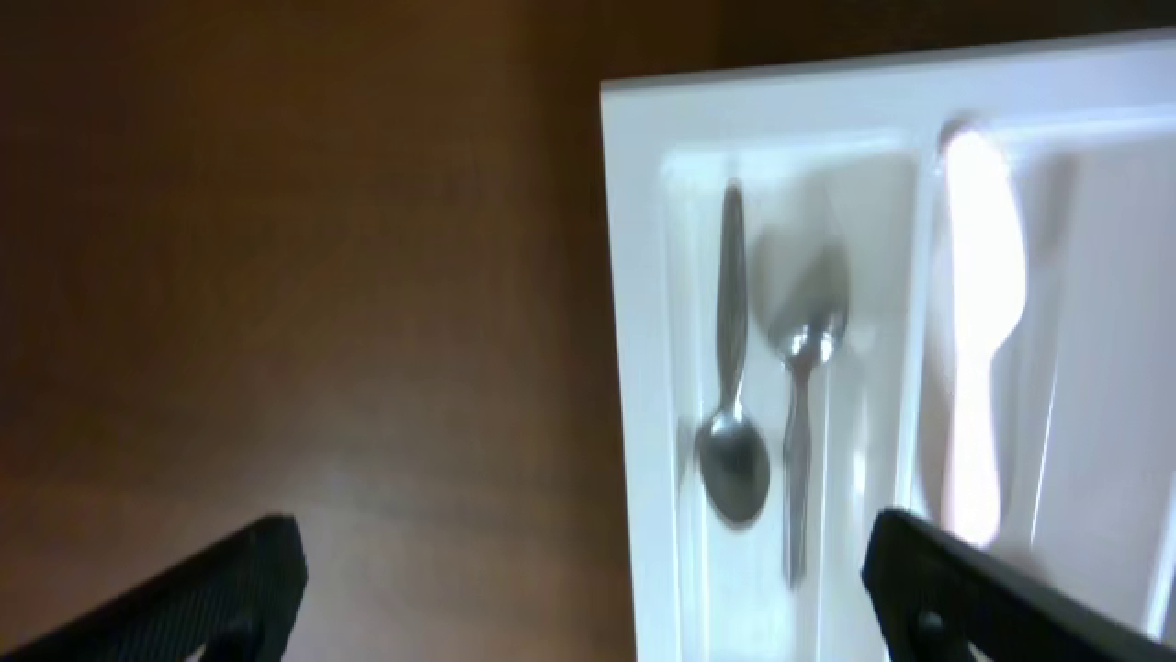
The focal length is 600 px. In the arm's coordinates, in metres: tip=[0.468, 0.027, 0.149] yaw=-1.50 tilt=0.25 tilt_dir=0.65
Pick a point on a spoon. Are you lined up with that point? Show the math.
Spoon: at (732, 449)
Going straight down, the gripper lands at: (634, 350)
Gap right in the image ≈ 0.039 m
Gap up in the image ≈ -0.052 m
Image right, in the arm's axes = (cos(yaw), sin(yaw)) = (cos(-1.50), sin(-1.50)) = (0.071, -0.997)
Image up, in the arm's axes = (-sin(yaw), cos(yaw)) = (0.997, 0.071)
Move = gap right * image right + gap up * image up = 0.039 * (0.071, -0.997) + (-0.052) * (0.997, 0.071) = (-0.049, -0.043) m
Target = tip + move = (0.468, 0.027) + (-0.049, -0.043) = (0.419, -0.016) m
Distance to move = sqrt((-0.049)^2 + (-0.043)^2) = 0.065 m
Lined up (within 0.02 m)? 0.065 >= 0.02, so no
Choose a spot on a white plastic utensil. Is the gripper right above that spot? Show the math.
White plastic utensil: at (982, 203)
Going straight down, the gripper lands at: (634, 350)
Gap right in the image ≈ 0.103 m
Gap up in the image ≈ 0.052 m
Image right, in the arm's axes = (cos(yaw), sin(yaw)) = (cos(-1.50), sin(-1.50)) = (0.071, -0.997)
Image up, in the arm's axes = (-sin(yaw), cos(yaw)) = (0.997, 0.071)
Move = gap right * image right + gap up * image up = 0.103 * (0.071, -0.997) + 0.052 * (0.997, 0.071) = (0.059, -0.099) m
Target = tip + move = (0.468, 0.027) + (0.059, -0.099) = (0.527, -0.072) m
Distance to move = sqrt(0.059^2 + (-0.099)^2) = 0.115 m
Lined up (within 0.02 m)? 0.115 >= 0.02, so no
